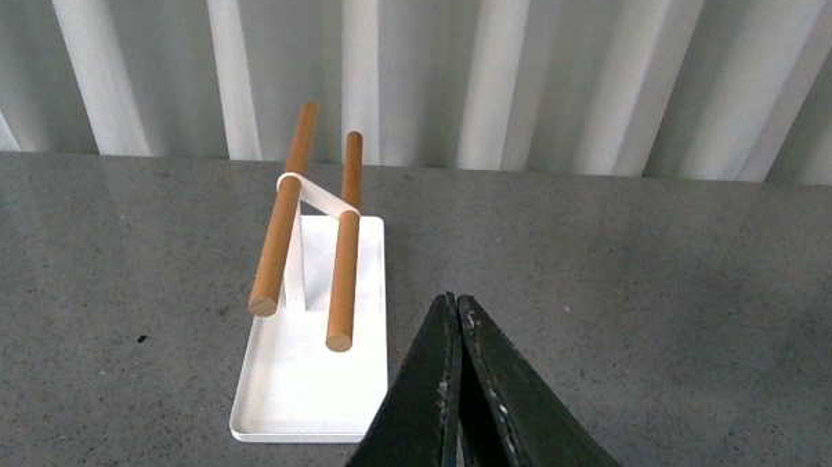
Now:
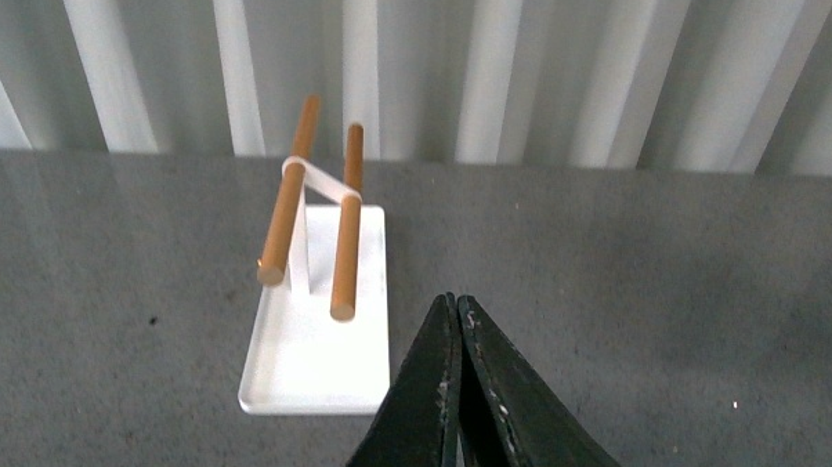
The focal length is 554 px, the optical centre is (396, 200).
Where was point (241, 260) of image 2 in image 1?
[234, 273]
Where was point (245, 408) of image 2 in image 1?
[236, 436]
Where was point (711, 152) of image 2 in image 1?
[720, 160]
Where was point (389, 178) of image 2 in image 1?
[388, 186]
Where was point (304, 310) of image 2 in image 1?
[300, 328]
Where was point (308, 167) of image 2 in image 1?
[305, 182]
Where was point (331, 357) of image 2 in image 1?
[327, 379]
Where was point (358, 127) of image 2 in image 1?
[357, 135]
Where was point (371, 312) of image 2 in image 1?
[369, 331]
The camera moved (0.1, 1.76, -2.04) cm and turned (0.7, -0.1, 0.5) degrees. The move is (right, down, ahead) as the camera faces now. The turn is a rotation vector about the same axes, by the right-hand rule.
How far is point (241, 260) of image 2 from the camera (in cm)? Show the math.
Same point in image 1: (234, 273)
Lens distortion: small
Without the rotation = (234, 273) rotated by (-0.7, 0.1, -0.5) degrees = (235, 281)
Disparity in y = 281 - 260 = 21 px
Pixels from centre = 281 - 200 = 81 px
Depth = (focal length × move down - pixels from centre × move ahead) / disparity = (554 × 1.76 - 81 × (-2.04)) / 21 = (975.04 - (-165.24)) / 21 = 1140.28 / 21 = 54.3 cm
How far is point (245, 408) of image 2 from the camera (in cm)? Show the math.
Same point in image 1: (236, 436)
Lens distortion: small
Without the rotation = (236, 436) rotated by (-0.7, 0.1, -0.5) degrees = (238, 445)
Disparity in y = 445 - 408 = 37 px
Pixels from centre = 445 - 200 = 245 px
Depth = (focal length × move down - pixels from centre × move ahead) / disparity = (554 × 1.76 - 245 × (-2.04)) / 37 = (975.04 - (-499.8)) / 37 = 1474.84 / 37 = 39.9 cm
